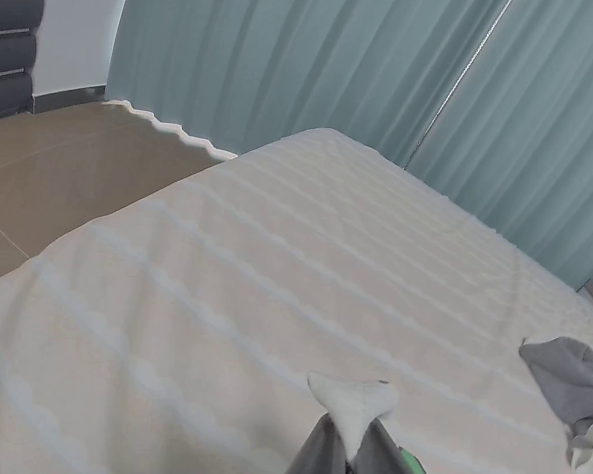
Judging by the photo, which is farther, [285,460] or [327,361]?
[327,361]

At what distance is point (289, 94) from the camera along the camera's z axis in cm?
127.9

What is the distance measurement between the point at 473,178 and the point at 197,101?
4.533 ft

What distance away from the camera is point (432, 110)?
109.6cm

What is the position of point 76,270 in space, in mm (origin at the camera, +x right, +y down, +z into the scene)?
(-200, 27, 239)

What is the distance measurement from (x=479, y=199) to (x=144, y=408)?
1.405 metres

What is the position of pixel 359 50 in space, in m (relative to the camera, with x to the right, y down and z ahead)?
(0.233, -0.774, 1.092)

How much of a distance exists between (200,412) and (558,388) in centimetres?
50.4

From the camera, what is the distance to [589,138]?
0.874m

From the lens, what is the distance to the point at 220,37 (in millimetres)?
1247

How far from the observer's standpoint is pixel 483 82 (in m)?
0.969

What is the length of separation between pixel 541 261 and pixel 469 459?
1.475m

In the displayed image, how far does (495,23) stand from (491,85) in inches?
10.23

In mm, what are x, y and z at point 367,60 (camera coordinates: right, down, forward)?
(268, -735, 1099)

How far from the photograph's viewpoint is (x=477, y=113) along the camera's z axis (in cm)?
103.1

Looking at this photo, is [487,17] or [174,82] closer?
[487,17]

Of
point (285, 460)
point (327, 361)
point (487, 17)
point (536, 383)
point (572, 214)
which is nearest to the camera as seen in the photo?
point (285, 460)

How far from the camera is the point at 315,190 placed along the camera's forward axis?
0.557m

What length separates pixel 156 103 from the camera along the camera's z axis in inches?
59.67

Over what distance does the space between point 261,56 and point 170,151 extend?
0.612 m

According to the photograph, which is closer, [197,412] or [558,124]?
[197,412]

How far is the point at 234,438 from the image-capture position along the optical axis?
181mm

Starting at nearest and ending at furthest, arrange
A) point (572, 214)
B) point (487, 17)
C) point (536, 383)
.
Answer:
point (536, 383) < point (487, 17) < point (572, 214)
